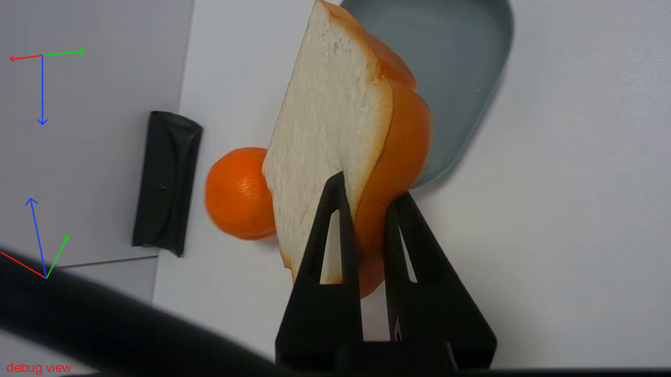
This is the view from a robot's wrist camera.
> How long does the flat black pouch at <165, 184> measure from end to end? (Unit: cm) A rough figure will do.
roughly 17 centimeters
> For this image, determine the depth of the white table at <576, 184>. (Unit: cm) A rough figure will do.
roughly 17 centimeters
